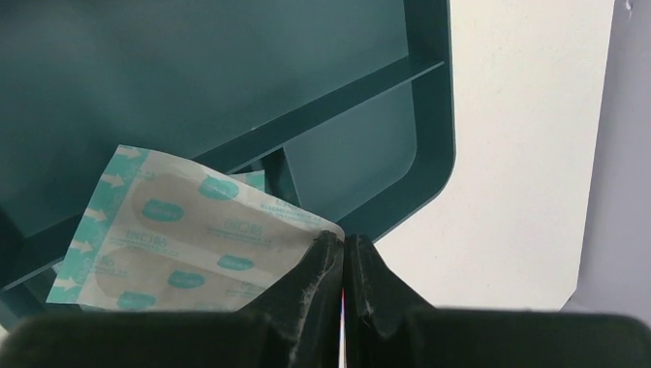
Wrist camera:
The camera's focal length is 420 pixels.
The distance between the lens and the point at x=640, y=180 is 45.6 cm.
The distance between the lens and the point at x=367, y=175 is 24.8 cm.
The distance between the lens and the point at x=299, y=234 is 15.2 cm.
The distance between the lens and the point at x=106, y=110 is 15.2 cm.
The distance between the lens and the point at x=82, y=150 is 15.2 cm.
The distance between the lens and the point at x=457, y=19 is 25.2 cm.
